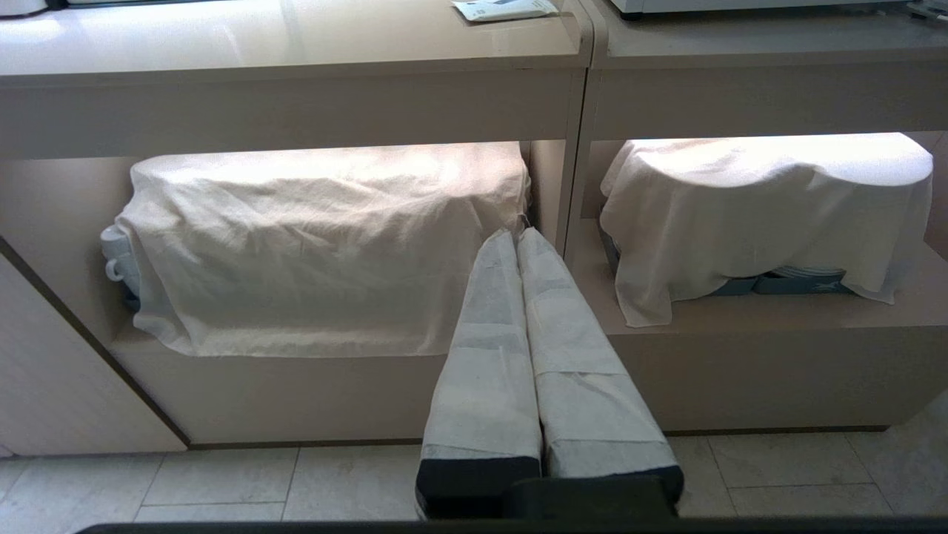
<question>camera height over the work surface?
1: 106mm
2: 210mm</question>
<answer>2</answer>
